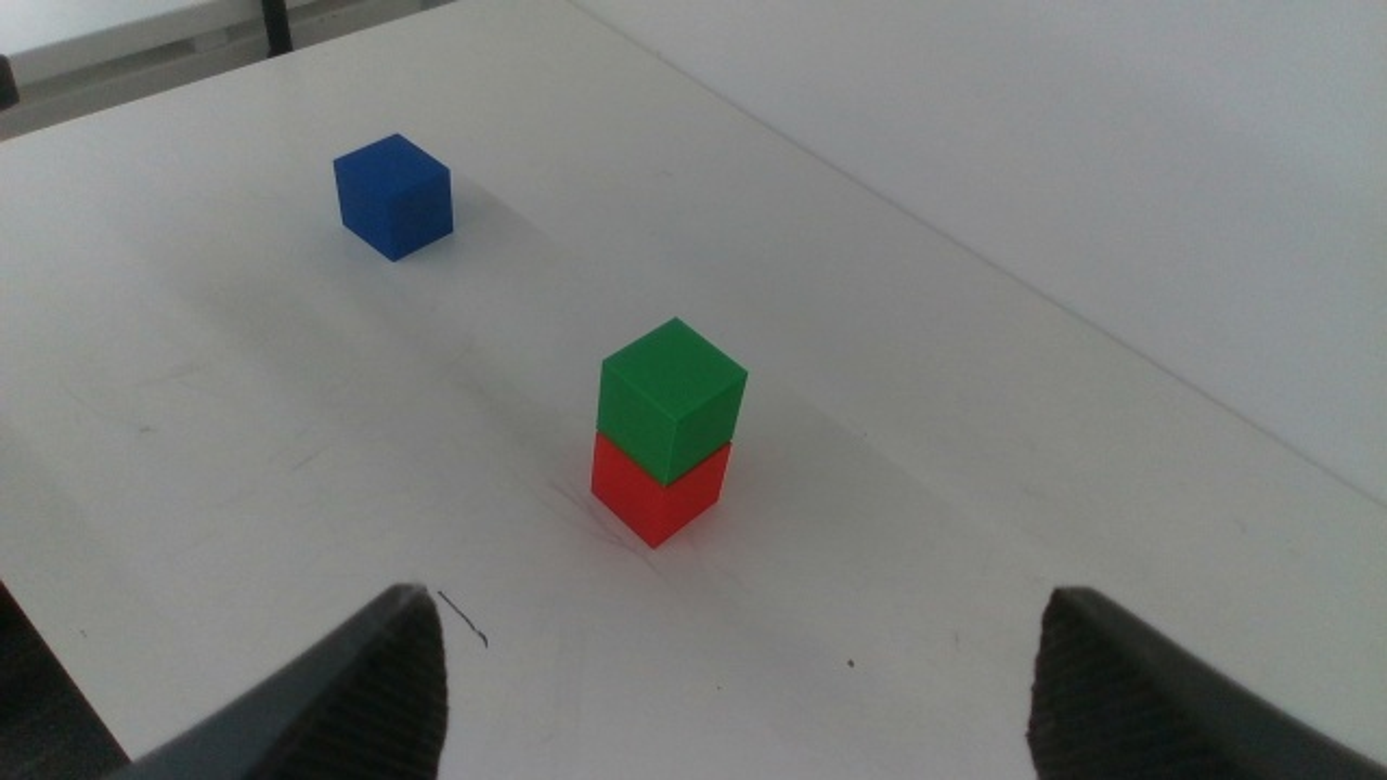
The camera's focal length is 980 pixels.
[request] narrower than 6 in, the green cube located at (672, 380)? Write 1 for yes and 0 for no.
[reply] 1
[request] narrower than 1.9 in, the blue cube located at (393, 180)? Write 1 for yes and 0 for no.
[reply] 0
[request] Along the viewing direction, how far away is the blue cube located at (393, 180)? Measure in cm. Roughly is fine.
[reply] The depth is 60 cm.
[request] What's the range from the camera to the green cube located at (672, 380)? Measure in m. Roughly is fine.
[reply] The camera is 0.45 m from the green cube located at (672, 380).
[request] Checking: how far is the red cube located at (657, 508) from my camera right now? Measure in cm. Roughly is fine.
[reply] The red cube located at (657, 508) sits about 49 cm away.
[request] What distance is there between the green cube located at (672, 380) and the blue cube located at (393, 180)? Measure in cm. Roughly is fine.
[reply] About 26 cm, straight-line.
